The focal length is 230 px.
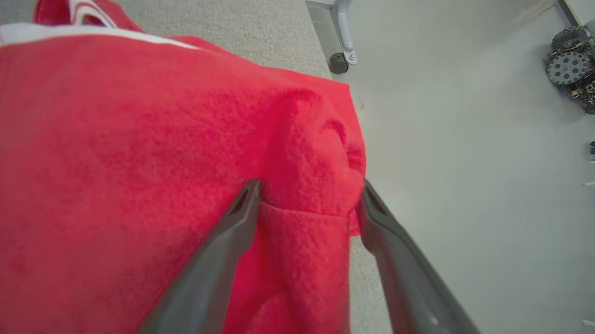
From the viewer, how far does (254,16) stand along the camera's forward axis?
0.220 metres

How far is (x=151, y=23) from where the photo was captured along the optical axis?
0.551 ft

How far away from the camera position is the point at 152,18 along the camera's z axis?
169 millimetres

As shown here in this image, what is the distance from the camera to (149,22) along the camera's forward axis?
0.549 feet

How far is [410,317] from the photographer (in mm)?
56
